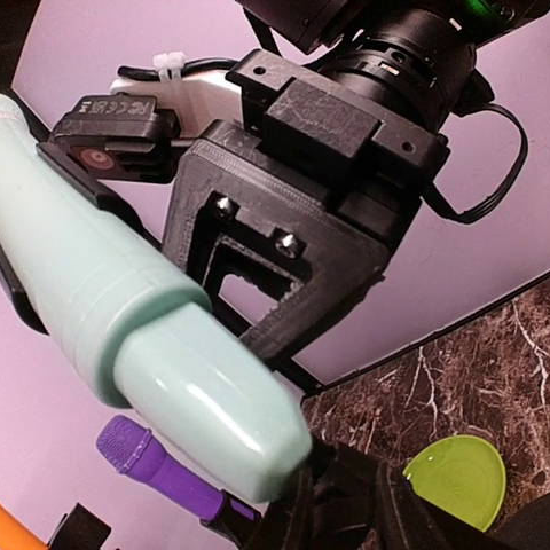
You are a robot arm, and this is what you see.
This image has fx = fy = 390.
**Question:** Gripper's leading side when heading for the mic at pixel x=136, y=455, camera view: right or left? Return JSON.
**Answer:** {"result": "left"}

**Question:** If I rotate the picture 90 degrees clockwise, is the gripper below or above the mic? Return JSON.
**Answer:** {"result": "below"}

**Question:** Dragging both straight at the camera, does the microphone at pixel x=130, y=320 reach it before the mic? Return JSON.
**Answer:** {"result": "yes"}

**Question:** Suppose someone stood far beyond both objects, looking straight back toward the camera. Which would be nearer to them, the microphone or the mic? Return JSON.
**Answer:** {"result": "the mic"}

